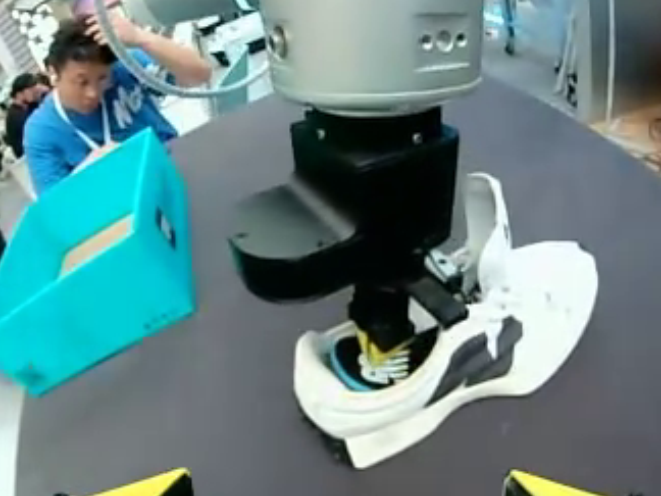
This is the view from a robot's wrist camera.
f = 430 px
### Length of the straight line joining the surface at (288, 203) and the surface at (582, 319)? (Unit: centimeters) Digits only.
26.6

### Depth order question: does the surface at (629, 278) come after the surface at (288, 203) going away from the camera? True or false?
True.

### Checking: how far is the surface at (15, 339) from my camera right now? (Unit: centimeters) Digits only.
43.9

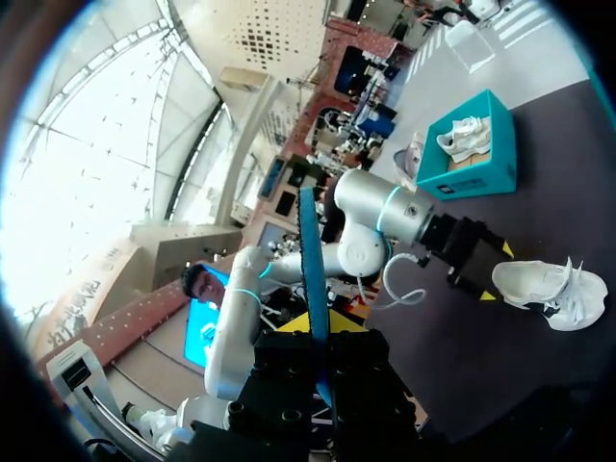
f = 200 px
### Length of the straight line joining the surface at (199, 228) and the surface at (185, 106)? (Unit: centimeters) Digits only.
459.4

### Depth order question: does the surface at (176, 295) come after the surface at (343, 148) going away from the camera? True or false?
False.

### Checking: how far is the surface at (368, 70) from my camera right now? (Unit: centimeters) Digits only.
482.5

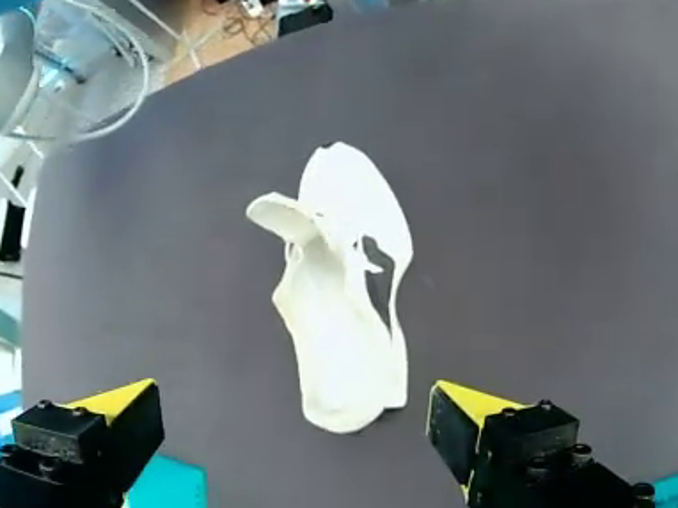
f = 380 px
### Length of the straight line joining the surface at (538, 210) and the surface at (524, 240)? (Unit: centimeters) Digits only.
3.6

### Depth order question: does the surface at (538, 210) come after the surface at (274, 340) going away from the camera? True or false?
False.

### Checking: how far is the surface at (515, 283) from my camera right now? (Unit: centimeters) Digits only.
34.9

